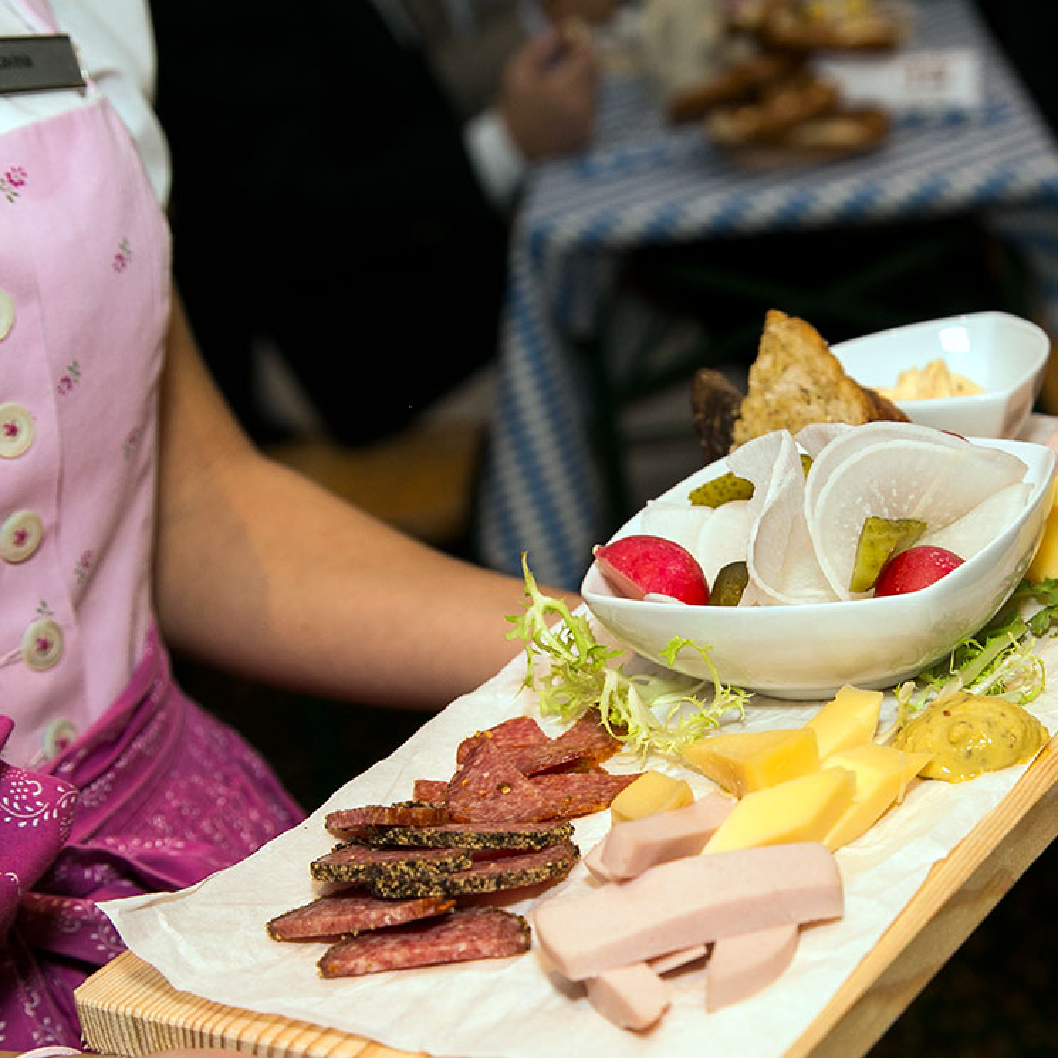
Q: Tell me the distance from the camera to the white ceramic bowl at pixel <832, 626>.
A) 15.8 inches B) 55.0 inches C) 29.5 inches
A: C
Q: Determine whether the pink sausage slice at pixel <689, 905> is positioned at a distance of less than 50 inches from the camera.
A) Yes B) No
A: A
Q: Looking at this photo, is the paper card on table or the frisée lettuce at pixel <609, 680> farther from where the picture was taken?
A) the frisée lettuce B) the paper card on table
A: B
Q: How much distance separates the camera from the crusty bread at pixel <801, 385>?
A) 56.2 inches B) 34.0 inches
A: B
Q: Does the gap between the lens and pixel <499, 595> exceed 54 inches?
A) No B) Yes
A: A
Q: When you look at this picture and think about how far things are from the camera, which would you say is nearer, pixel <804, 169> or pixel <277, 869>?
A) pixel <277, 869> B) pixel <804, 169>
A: A
